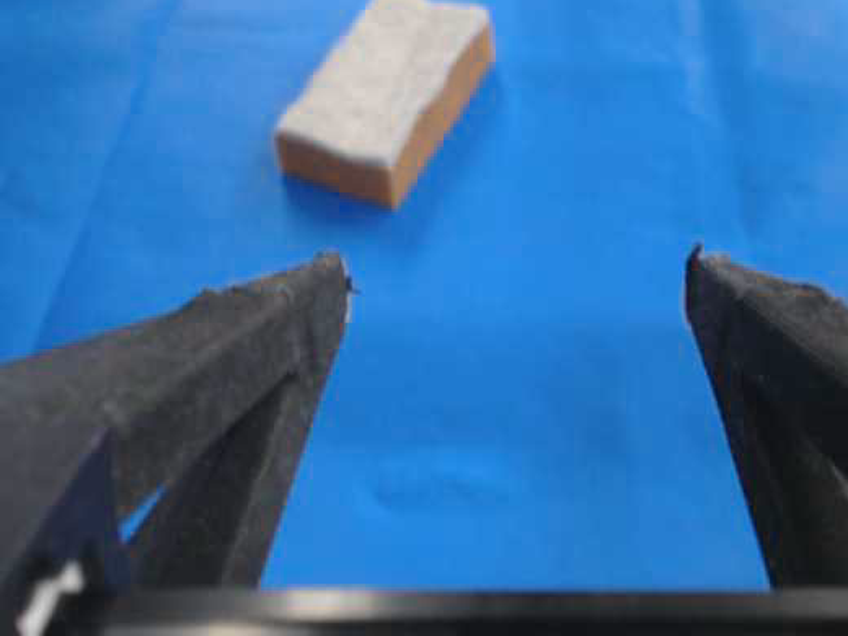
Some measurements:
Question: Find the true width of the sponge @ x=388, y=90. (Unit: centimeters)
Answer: Roughly 6 centimeters.

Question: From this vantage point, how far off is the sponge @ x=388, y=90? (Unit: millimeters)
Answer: 441 millimeters, roughly.

